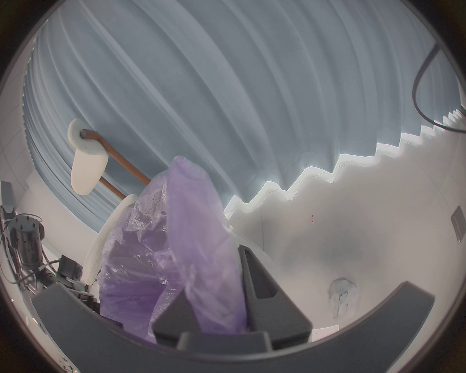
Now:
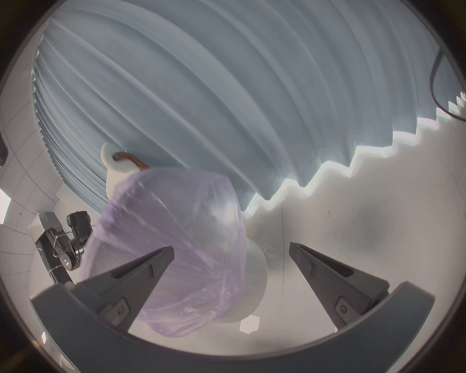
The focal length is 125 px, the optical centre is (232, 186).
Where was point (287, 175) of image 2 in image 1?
[269, 177]
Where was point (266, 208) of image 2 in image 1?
[244, 211]
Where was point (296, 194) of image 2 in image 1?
[277, 197]
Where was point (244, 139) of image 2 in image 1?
[227, 133]
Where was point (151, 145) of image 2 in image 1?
[125, 129]
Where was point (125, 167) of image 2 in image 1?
[90, 148]
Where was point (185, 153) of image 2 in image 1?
[161, 142]
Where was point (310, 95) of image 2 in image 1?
[303, 95]
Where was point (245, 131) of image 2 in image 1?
[230, 125]
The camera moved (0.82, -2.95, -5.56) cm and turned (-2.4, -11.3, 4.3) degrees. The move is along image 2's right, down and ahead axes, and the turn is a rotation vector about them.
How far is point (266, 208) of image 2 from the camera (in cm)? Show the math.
Same point in image 1: (244, 211)
Lens distortion: small
Corrected for the turn = (244, 211) rotated by (2.4, 11.3, -4.3) degrees = (271, 205)
Disparity in x = 271 - 266 = 5 px, too small to triangulate
Depth ≈ 73.4 cm
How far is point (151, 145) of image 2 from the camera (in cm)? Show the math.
Same point in image 1: (125, 129)
Lens distortion: too large to triangulate
Depth ≈ 57.6 cm
